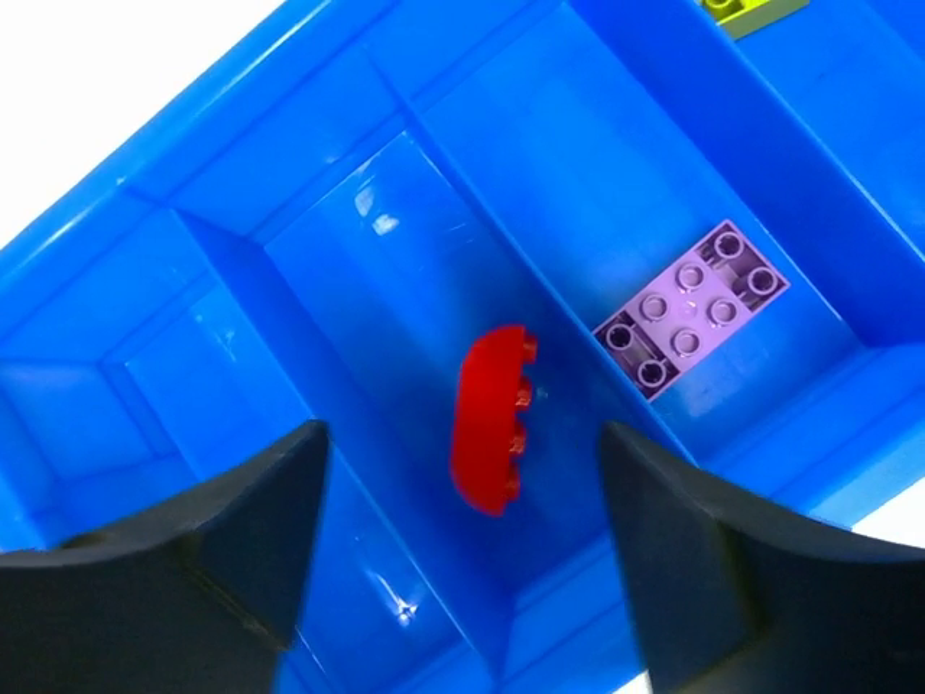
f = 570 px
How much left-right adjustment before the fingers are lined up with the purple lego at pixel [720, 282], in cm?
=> Right by 8.8 centimeters.
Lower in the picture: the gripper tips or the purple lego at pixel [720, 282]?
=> The gripper tips.
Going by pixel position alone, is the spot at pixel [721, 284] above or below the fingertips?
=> Above.
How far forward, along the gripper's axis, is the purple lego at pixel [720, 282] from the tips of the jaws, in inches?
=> About 2.5 inches.
